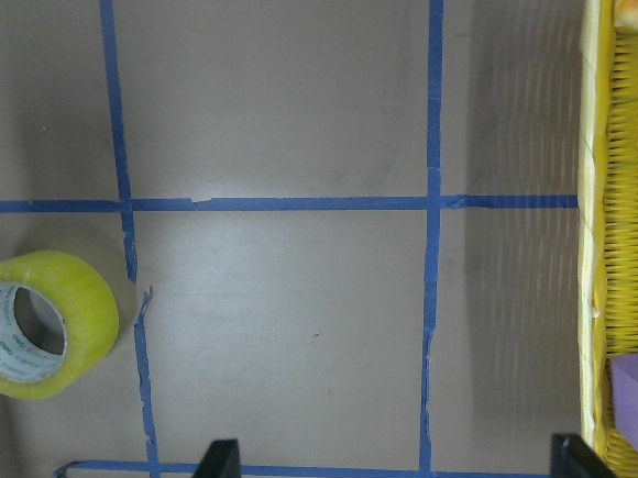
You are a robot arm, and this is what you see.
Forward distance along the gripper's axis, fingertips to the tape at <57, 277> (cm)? 22.8 cm
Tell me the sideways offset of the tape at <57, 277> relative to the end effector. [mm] left 239 mm
